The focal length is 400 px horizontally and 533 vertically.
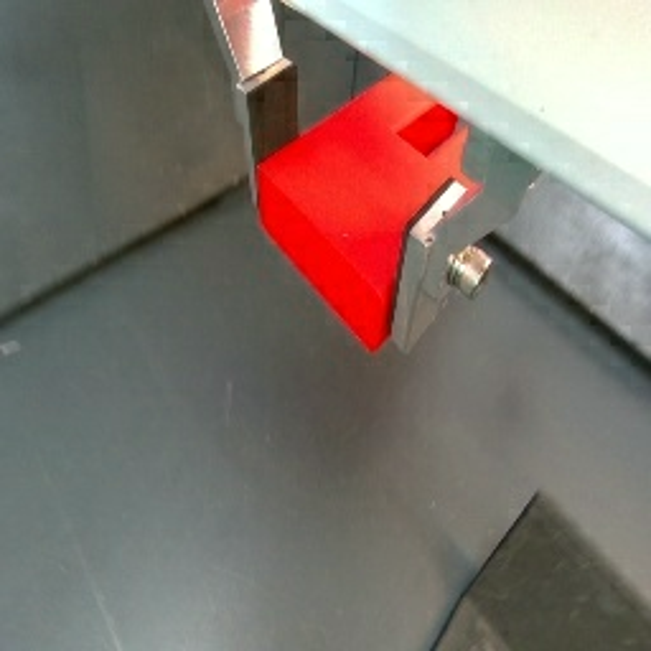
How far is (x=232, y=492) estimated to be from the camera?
0.547ft

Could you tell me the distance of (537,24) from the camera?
0.196 feet

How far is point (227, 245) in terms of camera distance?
0.774 feet

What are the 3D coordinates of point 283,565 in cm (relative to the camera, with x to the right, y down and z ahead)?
(-1.3, 7.1, 15.5)

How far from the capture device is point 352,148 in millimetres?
154

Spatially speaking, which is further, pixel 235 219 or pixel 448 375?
pixel 235 219

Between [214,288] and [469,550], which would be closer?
[469,550]

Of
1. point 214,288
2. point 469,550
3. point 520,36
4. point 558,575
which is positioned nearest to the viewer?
point 520,36

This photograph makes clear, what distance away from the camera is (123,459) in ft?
0.554

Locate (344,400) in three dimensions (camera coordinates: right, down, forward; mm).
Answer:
(13, 27, 193)

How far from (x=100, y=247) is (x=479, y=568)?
217 millimetres

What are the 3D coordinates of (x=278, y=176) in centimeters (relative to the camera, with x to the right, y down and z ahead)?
(-1.5, -4.1, 14.7)

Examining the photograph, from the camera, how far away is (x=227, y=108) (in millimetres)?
246

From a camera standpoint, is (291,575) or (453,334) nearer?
(291,575)

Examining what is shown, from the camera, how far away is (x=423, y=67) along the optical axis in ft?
0.241

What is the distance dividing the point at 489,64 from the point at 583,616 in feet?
0.451

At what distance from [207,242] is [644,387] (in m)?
0.252

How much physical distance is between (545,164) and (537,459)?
155mm

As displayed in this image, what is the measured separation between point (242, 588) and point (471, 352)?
0.474 ft

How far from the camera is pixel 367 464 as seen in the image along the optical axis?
0.584 ft

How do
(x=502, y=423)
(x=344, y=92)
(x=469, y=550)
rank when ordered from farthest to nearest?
(x=344, y=92) > (x=502, y=423) > (x=469, y=550)

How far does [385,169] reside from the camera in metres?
0.149

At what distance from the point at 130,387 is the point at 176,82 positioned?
13.4 centimetres
